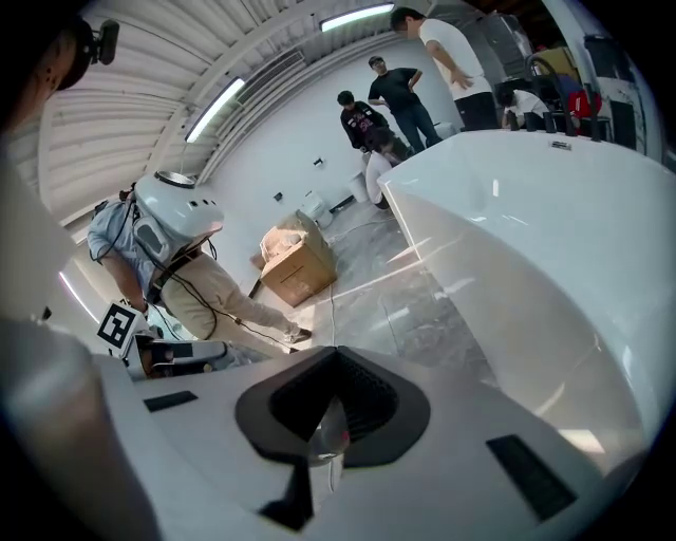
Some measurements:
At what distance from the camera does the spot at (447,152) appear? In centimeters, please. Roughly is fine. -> 72
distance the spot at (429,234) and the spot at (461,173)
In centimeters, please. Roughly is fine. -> 67
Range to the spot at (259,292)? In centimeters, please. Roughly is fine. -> 274
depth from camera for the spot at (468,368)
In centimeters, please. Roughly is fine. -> 45
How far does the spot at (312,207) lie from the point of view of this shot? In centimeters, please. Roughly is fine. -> 278
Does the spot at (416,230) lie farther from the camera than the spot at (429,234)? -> yep
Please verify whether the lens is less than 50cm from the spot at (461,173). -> nope
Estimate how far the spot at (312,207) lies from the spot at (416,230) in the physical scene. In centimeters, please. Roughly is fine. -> 243
